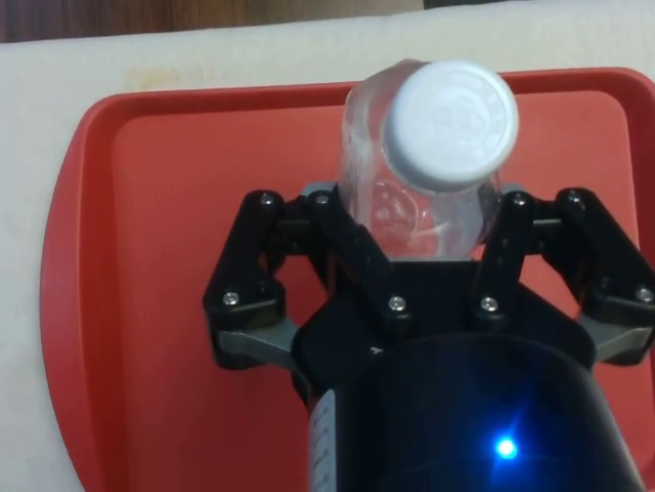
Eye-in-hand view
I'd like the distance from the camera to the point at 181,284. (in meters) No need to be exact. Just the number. 0.38
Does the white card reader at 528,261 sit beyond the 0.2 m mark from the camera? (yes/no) White card reader not found
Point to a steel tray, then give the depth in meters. No steel tray in view
